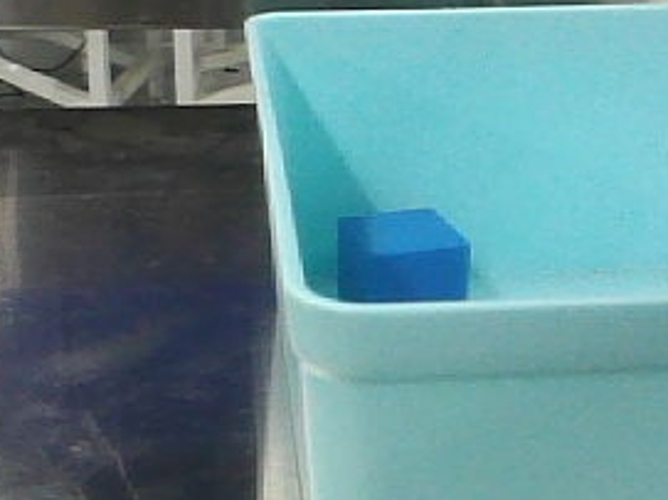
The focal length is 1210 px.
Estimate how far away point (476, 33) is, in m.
0.427
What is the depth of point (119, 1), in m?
0.645
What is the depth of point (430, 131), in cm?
43.7
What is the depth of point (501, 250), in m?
0.453
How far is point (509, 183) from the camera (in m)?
0.443
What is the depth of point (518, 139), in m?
0.438
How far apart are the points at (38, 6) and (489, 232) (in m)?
0.313
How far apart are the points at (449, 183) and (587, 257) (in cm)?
6.1
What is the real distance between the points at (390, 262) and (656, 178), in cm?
12.1
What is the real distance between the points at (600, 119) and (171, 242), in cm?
32.2
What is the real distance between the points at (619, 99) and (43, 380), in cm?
22.4
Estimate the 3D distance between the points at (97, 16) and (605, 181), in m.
0.318
